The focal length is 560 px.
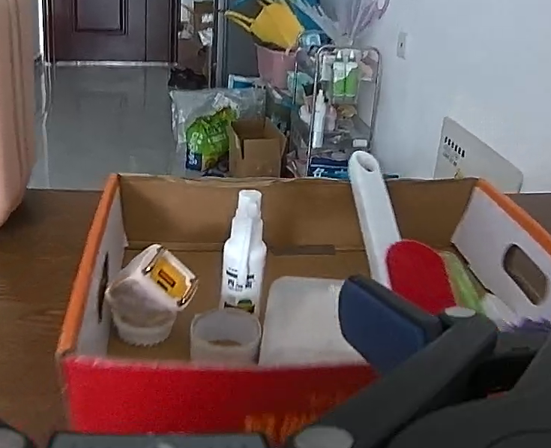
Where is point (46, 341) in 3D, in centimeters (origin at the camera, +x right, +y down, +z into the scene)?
(-15.1, 8.3, 35.2)

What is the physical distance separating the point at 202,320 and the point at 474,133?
1.227 m

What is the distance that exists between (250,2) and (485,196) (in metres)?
2.490

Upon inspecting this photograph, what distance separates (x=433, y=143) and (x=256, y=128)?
1.028 meters

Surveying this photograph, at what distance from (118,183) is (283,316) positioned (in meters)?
0.184

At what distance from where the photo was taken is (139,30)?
4.409m

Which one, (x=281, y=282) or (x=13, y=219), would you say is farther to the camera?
(x=13, y=219)

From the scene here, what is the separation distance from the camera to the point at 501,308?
39.6 centimetres

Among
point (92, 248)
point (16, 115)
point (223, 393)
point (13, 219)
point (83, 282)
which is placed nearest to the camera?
point (223, 393)

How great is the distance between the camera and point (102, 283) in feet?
1.170

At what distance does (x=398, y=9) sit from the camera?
1.845m

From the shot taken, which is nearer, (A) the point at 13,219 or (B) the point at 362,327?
(B) the point at 362,327

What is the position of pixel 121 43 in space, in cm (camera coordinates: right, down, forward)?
(-128.6, -151.7, 443.8)

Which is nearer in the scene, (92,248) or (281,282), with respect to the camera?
(92,248)

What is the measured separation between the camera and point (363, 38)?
2203mm

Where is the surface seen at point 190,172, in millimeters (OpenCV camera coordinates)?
(-396, -242, 2604)

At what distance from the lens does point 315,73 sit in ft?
6.447

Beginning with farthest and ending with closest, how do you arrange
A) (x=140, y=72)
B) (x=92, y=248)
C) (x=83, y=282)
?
1. (x=140, y=72)
2. (x=92, y=248)
3. (x=83, y=282)

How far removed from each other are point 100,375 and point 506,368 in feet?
0.655

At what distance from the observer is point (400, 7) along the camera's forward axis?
182.9cm

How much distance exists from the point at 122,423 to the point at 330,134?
1897mm

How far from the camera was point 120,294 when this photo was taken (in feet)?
1.128

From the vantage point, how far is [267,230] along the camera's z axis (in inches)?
19.01
